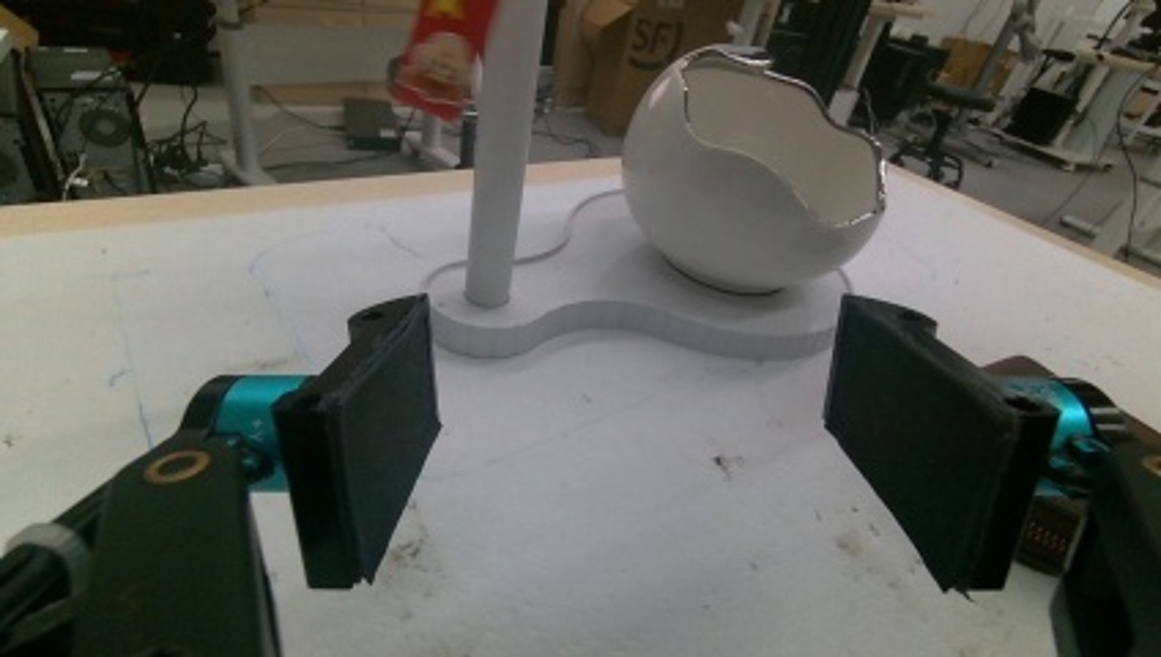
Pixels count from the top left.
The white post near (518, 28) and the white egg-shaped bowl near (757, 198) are twelve centimetres apart.
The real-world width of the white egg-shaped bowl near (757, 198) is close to twelve centimetres.
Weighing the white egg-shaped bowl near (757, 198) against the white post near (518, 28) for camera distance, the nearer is the white post.
